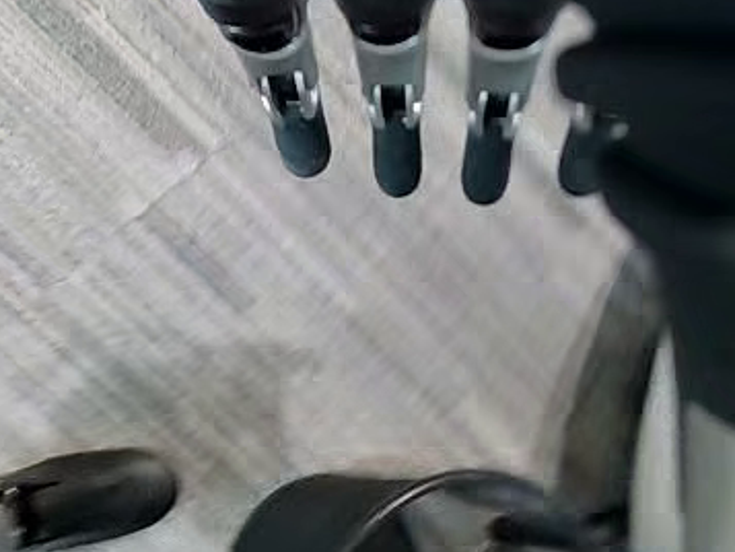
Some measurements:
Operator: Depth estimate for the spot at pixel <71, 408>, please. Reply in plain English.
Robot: 0.530 m from the camera.
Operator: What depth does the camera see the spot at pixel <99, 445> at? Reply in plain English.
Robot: Maybe 0.531 m.
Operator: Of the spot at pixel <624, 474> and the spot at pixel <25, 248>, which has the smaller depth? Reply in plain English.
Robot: The spot at pixel <25, 248> sits closer.
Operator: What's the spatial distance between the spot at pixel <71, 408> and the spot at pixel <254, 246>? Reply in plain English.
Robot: My estimate is 0.180 m.
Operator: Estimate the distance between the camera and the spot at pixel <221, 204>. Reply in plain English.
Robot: Close to 0.574 m.
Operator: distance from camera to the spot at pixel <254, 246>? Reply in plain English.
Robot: 0.576 m from the camera.
